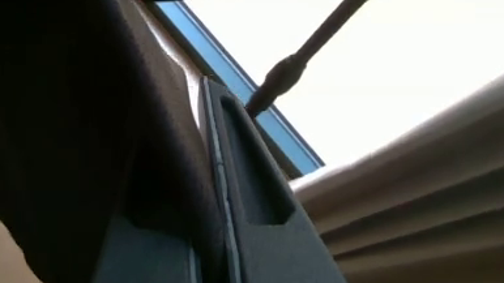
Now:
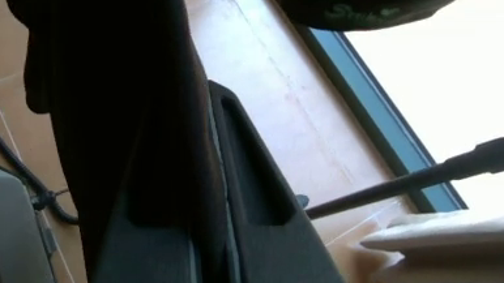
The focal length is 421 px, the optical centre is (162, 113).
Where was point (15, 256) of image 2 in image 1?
out of view
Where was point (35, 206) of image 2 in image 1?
out of view
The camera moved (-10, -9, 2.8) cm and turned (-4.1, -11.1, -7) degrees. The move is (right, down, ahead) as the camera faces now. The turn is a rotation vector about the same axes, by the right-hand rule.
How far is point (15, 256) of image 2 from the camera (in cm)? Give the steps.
Match in image 1: out of view, so can't triangulate
Estimated depth ≈ 81.2 cm
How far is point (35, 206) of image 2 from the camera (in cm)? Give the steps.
Match in image 1: out of view, so can't triangulate
Estimated depth ≈ 88.8 cm
